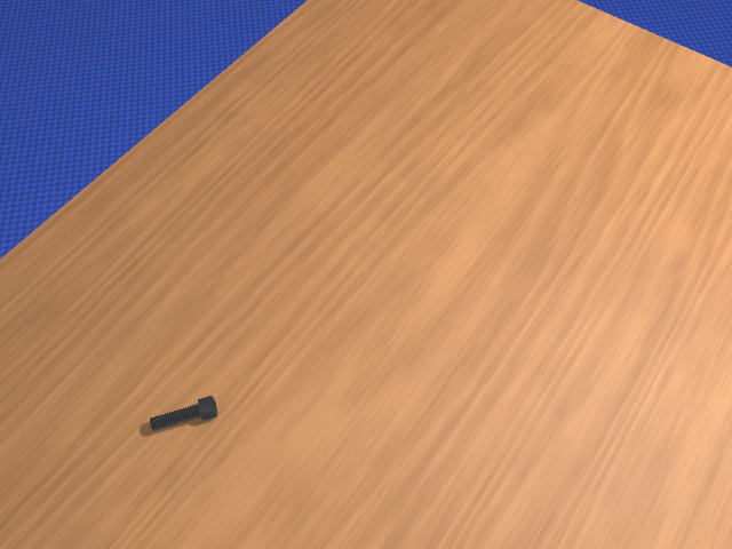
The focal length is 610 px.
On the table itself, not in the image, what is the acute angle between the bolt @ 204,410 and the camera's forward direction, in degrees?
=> 73 deg.
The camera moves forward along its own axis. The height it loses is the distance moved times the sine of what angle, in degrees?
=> 61 deg.
